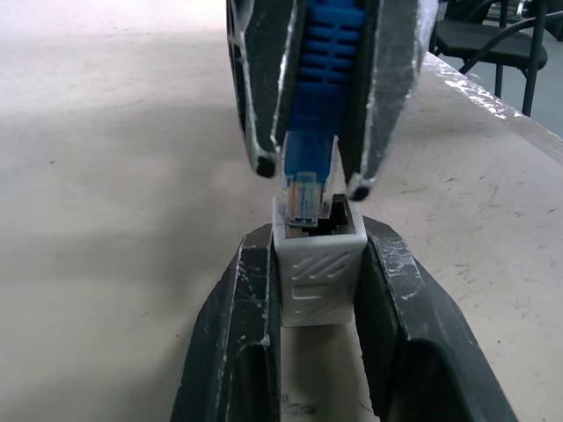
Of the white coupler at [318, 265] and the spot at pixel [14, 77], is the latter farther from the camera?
Yes
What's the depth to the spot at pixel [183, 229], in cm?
11.5 centimetres
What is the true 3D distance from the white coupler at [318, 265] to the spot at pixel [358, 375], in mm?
29 millimetres
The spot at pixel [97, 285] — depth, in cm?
9.8 centimetres
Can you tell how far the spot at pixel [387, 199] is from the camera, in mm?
128 millimetres
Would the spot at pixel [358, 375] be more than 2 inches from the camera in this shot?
Yes
